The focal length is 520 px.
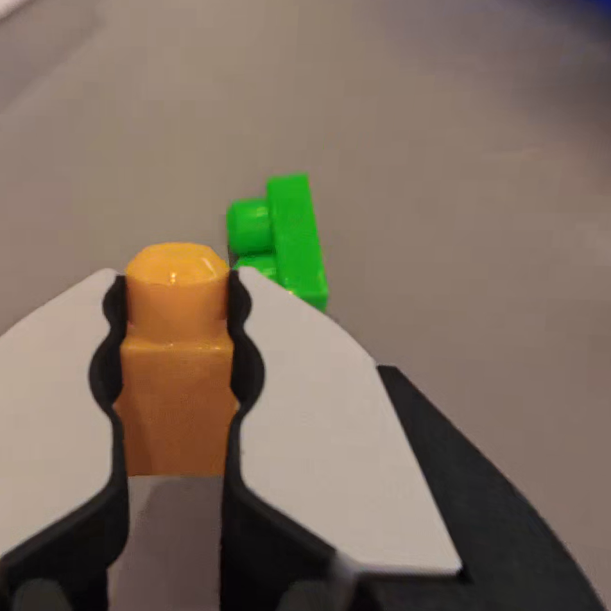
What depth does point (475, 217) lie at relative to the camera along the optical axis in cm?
29.6

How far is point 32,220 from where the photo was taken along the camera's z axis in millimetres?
245

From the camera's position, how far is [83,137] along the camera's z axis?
27.4 cm

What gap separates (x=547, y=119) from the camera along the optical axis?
0.33 metres

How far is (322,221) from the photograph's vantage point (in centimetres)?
27.8

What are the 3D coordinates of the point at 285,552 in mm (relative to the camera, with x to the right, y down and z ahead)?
(-4, 32, 68)

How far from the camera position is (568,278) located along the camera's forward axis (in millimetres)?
288

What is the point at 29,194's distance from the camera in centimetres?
25.2

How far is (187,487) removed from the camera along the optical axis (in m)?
0.21

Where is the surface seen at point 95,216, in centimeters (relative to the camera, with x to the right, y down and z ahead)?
(-11.3, -4.7, 25.4)

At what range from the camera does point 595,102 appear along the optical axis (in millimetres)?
346
